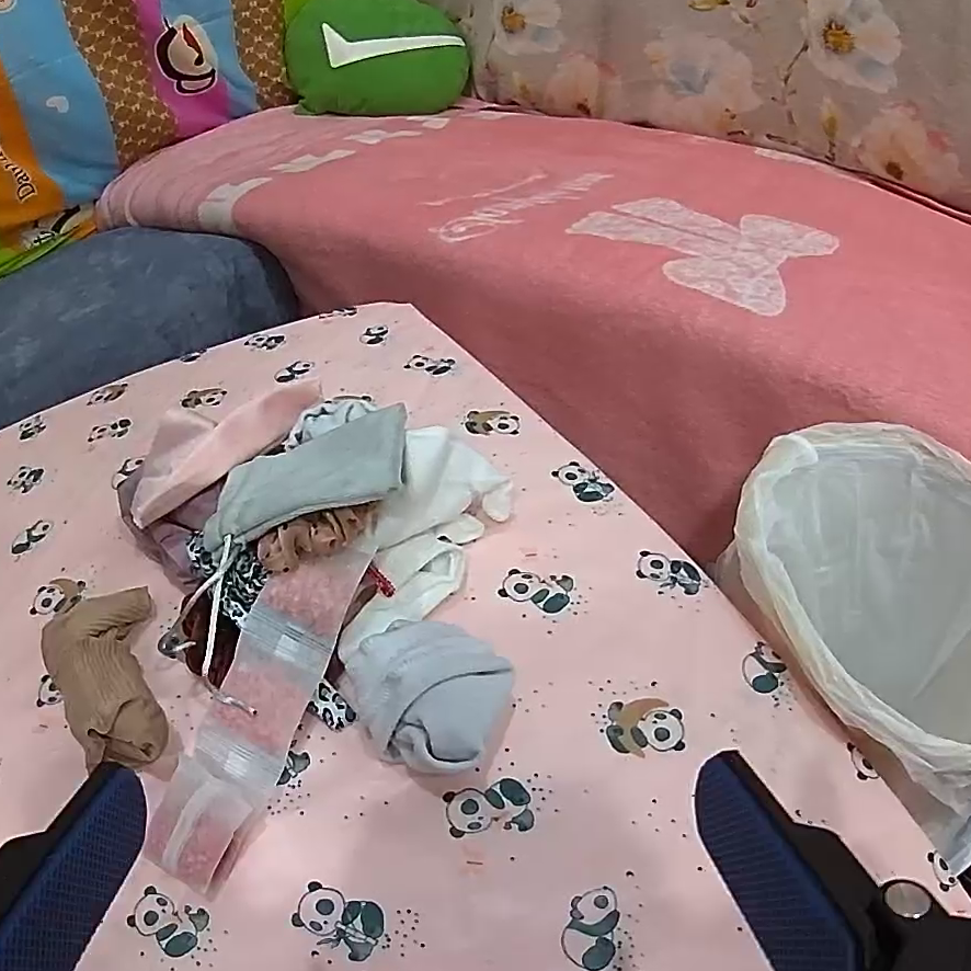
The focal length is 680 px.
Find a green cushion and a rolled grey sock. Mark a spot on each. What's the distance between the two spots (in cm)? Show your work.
Green cushion: at (380, 54), depth ≈ 98.3 cm
Rolled grey sock: at (441, 695), depth ≈ 25.0 cm
Gap in the image plane ≈ 100.2 cm
Depth gap = 98.3 - 25.0 = 73.3 cm
Distance = sqrt(gap in the image plane^2 + depth gap^2) = sqrt(100.2^2 + 73.3^2) = 124.1 cm
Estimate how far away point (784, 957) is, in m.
0.074
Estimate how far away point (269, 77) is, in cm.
100.3
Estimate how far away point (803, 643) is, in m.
0.272
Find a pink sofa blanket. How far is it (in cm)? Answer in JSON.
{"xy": [682, 311], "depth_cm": 45.6}
